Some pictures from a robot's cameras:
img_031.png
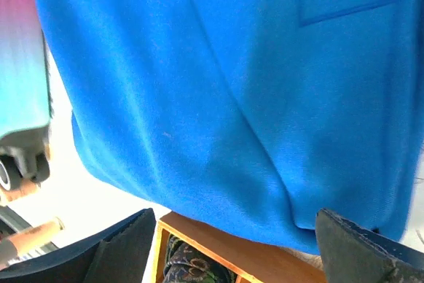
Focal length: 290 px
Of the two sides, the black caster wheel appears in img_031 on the left.
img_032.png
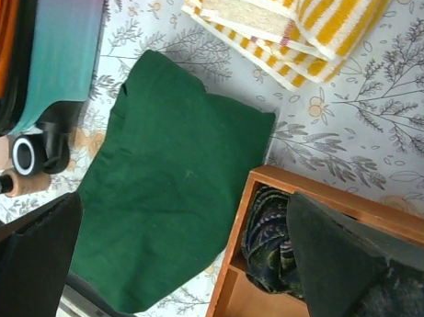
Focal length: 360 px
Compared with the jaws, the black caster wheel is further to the left in the image.
